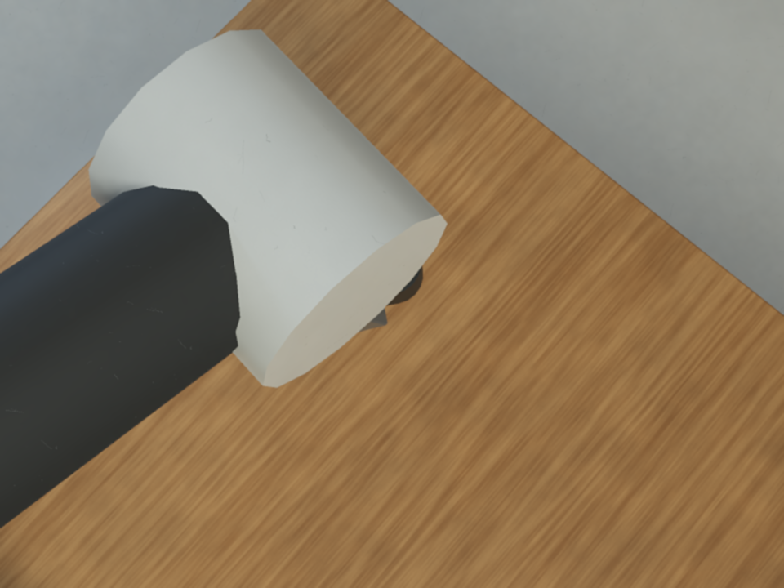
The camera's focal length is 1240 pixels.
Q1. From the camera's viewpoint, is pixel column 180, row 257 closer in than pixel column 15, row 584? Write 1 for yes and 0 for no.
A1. 1

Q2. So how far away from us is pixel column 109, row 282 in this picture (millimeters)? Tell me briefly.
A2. 465 millimetres or so.

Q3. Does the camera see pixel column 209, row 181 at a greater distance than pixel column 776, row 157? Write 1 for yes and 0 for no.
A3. 0

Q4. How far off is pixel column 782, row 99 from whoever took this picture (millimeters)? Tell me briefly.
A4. About 1748 millimetres.

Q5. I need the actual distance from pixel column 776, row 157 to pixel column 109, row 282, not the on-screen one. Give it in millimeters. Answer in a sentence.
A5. My estimate is 1424 millimetres.

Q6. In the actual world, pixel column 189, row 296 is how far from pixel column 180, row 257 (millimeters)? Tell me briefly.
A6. Approximately 15 millimetres.

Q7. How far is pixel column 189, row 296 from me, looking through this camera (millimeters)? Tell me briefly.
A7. About 475 millimetres from the camera.

